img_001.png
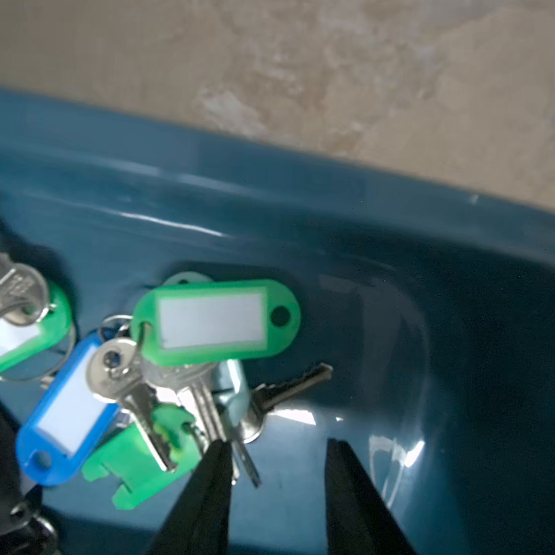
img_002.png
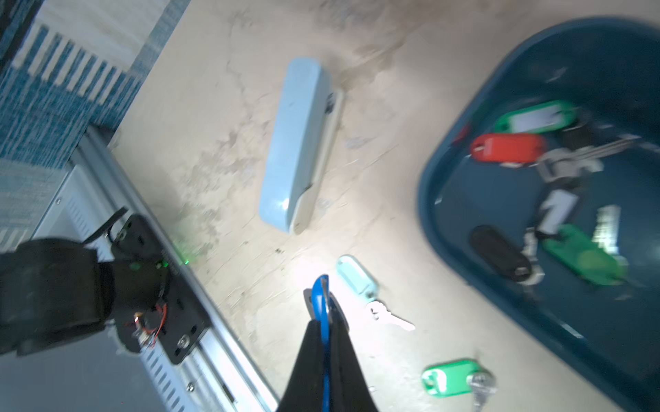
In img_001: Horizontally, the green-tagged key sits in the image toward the left.
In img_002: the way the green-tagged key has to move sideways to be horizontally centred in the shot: left.
